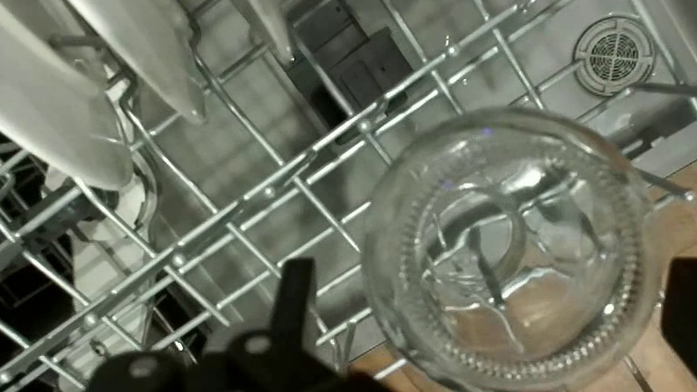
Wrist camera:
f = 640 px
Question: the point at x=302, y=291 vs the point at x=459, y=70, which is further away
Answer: the point at x=459, y=70

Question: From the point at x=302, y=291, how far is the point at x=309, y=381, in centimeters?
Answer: about 3.7 centimetres

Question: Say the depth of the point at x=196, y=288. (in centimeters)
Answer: about 32.6 centimetres

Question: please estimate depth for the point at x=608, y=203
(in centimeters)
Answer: about 14.8 centimetres

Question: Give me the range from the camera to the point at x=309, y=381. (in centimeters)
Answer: about 10.2 centimetres

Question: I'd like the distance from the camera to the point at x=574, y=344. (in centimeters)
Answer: about 14.7 centimetres

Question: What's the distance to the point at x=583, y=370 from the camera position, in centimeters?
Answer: about 14.6 centimetres

